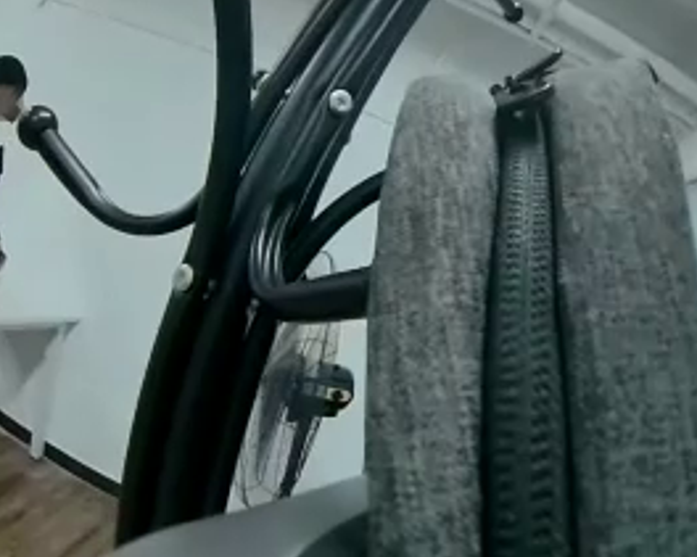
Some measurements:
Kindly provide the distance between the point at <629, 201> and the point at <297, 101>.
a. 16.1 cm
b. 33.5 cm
a

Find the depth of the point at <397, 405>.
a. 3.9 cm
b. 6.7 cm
b

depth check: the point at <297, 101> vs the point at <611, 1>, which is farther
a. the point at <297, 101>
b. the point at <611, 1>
b

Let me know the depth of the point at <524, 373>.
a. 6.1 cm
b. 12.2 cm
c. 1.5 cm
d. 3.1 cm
a

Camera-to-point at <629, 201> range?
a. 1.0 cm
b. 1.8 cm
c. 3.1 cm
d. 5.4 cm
d

